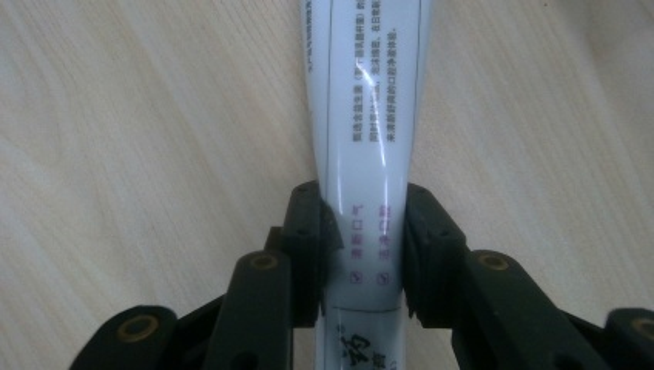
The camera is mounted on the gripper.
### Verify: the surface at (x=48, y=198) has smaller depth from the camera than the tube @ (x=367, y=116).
no

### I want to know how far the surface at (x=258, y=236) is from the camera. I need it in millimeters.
Estimated at 120mm.

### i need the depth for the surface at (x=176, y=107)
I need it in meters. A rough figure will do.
0.12m from the camera.

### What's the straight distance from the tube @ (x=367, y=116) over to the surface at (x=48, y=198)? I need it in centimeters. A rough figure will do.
That's roughly 12cm.

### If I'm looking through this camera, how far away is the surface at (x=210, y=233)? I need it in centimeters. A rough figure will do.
12cm, roughly.

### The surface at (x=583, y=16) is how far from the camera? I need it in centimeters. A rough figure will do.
Looks like 12cm.

